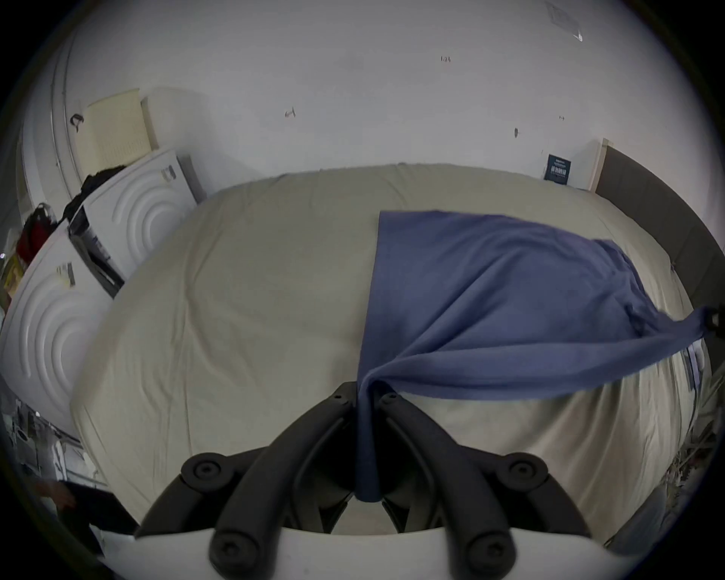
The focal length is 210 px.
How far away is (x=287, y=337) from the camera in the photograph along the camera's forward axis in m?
0.251

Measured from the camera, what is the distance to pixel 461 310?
214 mm

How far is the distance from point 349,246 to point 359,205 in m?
0.168

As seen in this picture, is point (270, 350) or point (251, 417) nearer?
point (251, 417)

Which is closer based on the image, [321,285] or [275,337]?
[275,337]

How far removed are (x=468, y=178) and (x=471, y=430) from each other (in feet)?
2.319

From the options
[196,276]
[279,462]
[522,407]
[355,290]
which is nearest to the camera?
[279,462]

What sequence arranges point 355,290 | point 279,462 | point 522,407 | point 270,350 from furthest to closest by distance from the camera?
point 355,290
point 270,350
point 522,407
point 279,462

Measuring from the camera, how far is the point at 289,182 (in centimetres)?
68.8

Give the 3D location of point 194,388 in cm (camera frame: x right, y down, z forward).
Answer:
(-22.0, 12.8, 20.5)

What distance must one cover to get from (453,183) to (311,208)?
16.69 inches

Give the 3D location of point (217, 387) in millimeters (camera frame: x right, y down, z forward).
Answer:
(-178, 119, 207)

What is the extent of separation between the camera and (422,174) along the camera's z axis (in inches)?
24.61

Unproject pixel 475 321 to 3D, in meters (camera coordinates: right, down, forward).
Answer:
(0.121, 0.032, 0.207)

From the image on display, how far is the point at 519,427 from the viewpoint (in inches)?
5.82

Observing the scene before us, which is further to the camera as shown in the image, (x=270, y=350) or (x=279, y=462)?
(x=270, y=350)

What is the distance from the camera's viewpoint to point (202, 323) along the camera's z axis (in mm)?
276

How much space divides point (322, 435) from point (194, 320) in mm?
341

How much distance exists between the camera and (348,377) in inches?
8.36

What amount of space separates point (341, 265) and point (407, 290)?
121mm

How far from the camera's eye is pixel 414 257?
0.977 ft

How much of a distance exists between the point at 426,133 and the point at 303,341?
2.968 feet

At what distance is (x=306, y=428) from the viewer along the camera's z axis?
2.56 inches
